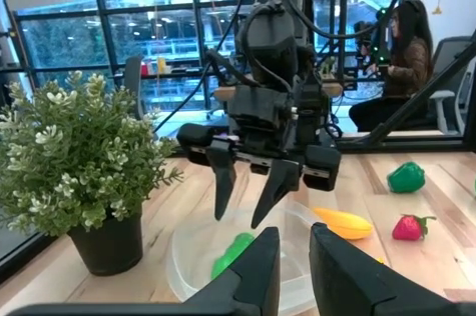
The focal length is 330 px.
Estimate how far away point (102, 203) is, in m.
0.295
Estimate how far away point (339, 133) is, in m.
0.771
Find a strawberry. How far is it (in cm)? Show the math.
Pixel: (411, 229)
Endpoints: (412, 240), (414, 216)
Size in pixels = sqrt((414 - 412)^2 + (240 - 216)^2) = 24 px
True size ≈ 3.1 cm
Depth = focal length * true size / size in pixels = 330 * 3.1 / 24 = 42.6 cm
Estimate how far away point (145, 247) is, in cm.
43.8
